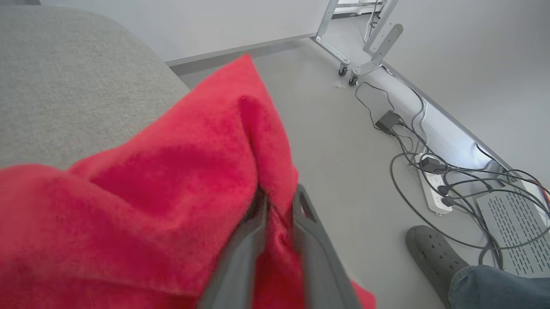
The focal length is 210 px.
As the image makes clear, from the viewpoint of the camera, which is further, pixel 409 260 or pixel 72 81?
pixel 409 260

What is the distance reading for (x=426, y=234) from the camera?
47.0cm

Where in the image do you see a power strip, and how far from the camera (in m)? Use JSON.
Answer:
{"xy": [434, 181], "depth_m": 0.600}

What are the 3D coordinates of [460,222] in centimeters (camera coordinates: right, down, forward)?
(49.7, 18.3, 54.7)

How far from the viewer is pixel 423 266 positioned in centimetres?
44.3

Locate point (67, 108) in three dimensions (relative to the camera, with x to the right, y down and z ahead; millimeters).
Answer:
(-183, -39, 182)

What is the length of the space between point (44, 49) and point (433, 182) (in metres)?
0.833

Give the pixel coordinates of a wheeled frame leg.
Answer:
(342, 58)

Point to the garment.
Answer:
(150,193)

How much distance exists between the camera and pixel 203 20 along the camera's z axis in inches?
21.91

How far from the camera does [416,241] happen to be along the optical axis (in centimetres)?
46.1

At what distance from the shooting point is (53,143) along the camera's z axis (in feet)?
0.516

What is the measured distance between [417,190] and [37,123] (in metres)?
0.731

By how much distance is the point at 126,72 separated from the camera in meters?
0.238

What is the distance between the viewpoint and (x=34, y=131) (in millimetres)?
159

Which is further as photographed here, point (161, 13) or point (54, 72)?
point (161, 13)

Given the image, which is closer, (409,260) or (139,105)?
(139,105)

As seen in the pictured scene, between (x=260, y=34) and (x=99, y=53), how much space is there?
58.5 centimetres

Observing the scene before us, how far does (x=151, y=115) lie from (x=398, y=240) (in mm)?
541

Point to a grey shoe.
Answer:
(434,253)

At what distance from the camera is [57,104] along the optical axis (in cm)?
18.2
